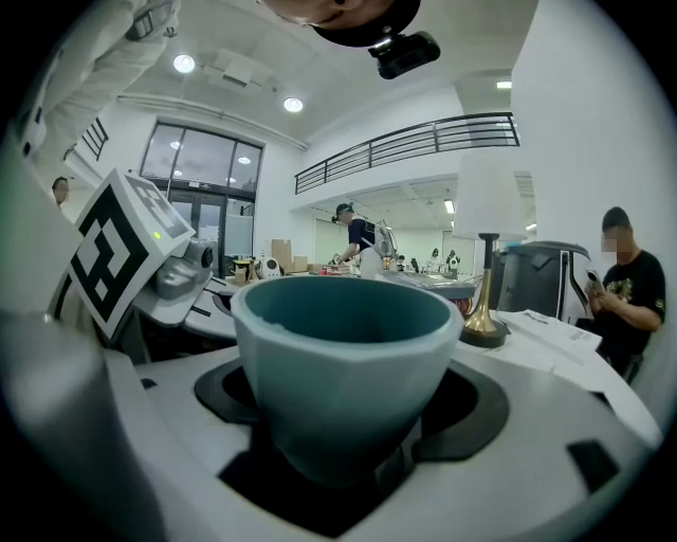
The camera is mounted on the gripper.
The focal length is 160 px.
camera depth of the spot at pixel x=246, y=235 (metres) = 3.74
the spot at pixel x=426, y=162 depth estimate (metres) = 2.30
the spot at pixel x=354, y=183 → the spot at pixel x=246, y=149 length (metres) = 3.21
